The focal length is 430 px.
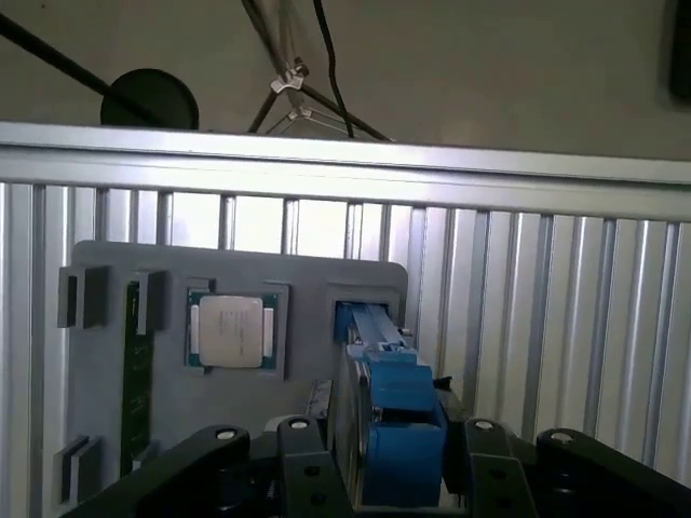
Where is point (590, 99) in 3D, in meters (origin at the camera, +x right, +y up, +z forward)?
(0.622, 0.420, 1.075)

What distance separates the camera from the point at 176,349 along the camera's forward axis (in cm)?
26.0

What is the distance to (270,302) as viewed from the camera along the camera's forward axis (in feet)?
0.839

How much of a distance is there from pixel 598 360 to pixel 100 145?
0.348 m

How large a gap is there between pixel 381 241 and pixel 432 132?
2.878 feet

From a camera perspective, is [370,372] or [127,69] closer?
[370,372]

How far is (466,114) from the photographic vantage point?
3.510 ft

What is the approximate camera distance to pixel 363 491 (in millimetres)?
118

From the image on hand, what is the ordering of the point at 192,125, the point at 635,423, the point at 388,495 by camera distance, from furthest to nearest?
the point at 192,125, the point at 635,423, the point at 388,495

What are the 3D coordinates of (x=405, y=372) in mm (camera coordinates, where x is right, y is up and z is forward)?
(19, -33, 132)

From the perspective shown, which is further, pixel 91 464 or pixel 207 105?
pixel 207 105

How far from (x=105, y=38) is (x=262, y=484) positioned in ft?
4.148

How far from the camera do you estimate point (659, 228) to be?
0.279 meters

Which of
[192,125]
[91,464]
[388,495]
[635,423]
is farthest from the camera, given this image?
[192,125]

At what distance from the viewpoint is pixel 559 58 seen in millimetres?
1074

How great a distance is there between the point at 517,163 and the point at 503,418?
0.166 m

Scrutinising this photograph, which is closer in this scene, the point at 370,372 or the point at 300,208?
the point at 370,372

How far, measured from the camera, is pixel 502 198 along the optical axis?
0.276 meters

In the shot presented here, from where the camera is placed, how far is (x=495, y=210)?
0.278 metres

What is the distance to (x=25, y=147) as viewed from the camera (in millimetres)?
265

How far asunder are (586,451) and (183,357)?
0.730 feet

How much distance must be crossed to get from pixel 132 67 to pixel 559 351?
1157 millimetres

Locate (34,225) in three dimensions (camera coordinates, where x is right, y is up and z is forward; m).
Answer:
(-0.197, 0.025, 0.267)
